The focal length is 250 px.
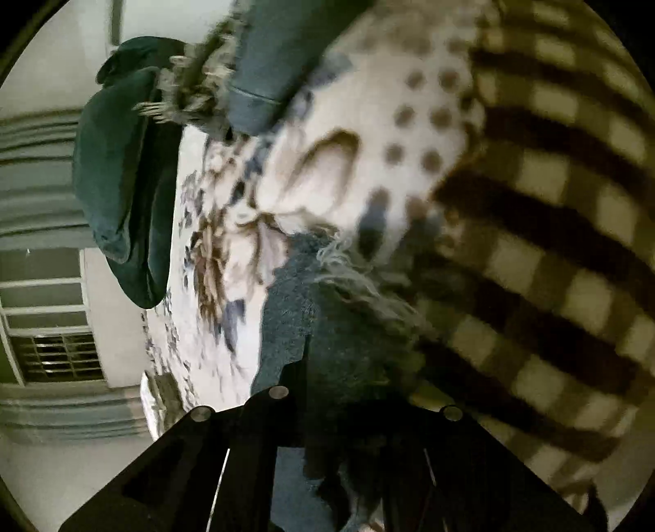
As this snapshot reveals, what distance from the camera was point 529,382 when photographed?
6.7cm

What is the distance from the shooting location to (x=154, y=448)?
4.9cm

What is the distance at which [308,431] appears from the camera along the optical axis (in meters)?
0.075

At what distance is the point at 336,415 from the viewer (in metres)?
0.080

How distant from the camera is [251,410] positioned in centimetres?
7.6

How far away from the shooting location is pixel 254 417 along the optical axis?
0.237ft

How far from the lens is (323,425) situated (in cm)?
7.7

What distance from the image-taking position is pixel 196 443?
5.5 cm

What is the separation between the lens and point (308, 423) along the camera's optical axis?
3.05 inches

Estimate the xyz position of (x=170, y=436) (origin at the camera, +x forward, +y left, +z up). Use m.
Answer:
(0.056, 0.050, -0.052)
